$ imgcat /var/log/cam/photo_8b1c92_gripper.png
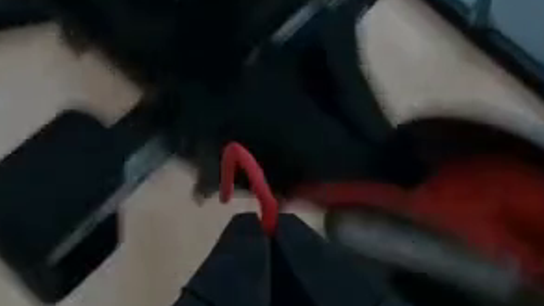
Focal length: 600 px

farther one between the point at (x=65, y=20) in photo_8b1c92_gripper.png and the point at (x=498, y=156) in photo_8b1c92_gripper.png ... the point at (x=65, y=20) in photo_8b1c92_gripper.png
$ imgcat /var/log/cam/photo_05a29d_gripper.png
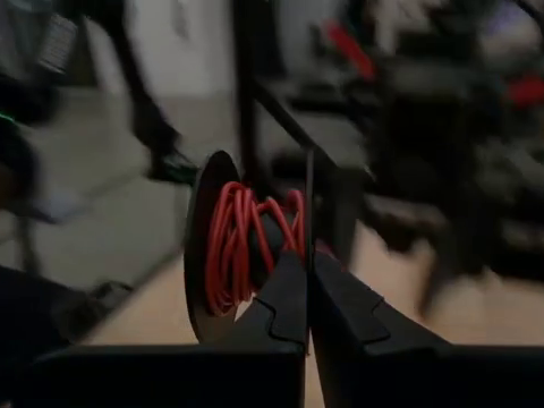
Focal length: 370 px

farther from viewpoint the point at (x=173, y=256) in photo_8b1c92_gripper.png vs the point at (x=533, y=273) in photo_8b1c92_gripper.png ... the point at (x=173, y=256) in photo_8b1c92_gripper.png
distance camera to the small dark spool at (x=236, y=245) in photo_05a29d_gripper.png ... 12.7 cm
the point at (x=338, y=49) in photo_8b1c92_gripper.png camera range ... 18.8 cm
